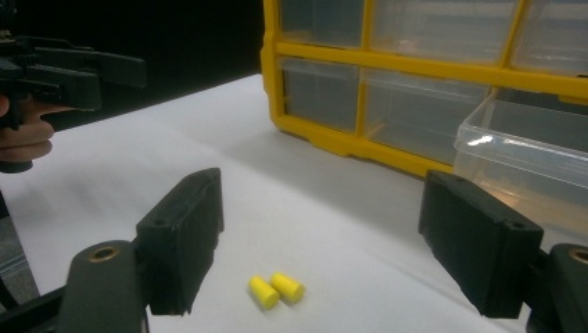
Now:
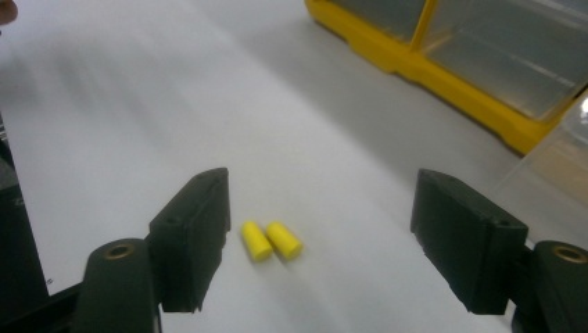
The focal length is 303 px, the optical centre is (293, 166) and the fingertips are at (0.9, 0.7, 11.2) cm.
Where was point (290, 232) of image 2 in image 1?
[290, 278]
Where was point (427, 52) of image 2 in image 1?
[370, 136]
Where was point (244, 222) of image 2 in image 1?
[250, 277]
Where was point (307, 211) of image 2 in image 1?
[301, 262]
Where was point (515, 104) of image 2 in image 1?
[442, 160]
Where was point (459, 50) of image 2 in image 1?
[393, 132]
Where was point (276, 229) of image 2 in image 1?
[278, 277]
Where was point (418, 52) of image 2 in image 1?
[362, 137]
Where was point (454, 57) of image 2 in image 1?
[391, 137]
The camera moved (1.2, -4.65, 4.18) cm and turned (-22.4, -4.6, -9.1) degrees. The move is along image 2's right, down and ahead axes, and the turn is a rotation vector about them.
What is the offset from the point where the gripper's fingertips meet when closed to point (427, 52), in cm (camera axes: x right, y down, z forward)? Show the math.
Match in image 1: (370, 136)
Lens distortion: small
Corrected for the turn = (370, 136) rotated by (22.4, 4.6, 9.1) degrees = (422, 20)
Parallax in y = 20 - 52 = -32 px
Pixels from centre = 20 - 166 = -146 px
Depth = (focal length · move down - pixels from centre · move ahead) / parallax = (303 · (-4.65) - (-146) · 4.18) / (-32) = (-1408.95 - (-610.28)) / (-32) = -798.67 / (-32) = 25.0 cm
Right of the camera ≈ 11.2 cm
Down from the camera ≈ -9.5 cm
Offset = (right, down, depth) - fingertips = (11.2, -9.5, 25.0) - (0.9, 0.7, 11.2) = (10.3, -10.2, 13.8) cm
Between the fingers? no
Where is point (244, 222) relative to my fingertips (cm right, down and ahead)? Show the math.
Match in image 1: (250, 277)
Lens distortion: small
Corrected for the turn = (250, 277) rotated by (22.4, 4.6, 9.1) degrees = (270, 148)
Parallax in y = 148 - 222 = -74 px
Pixels from centre = 148 - 166 = -18 px
Depth = (focal length · move down - pixels from centre · move ahead) / parallax = (303 · (-4.65) - (-18) · 4.18) / (-74) = (-1408.95 - (-75.24)) / (-74) = -1333.71 / (-74) = 18.0 cm
Right of the camera = (x - centre x) · depth / focal length = (244 - 293) · 18.0 / 303 = -2.9 cm
Down from the camera = (y - centre y) · depth / focal length = (222 - 166) · 18.0 / 303 = 3.3 cm
Offset = (right, down, depth) - fingertips = (-2.9, 3.3, 18.0) - (0.9, 0.7, 11.2) = (-3.8, 2.6, 6.8) cm
Between the fingers? no
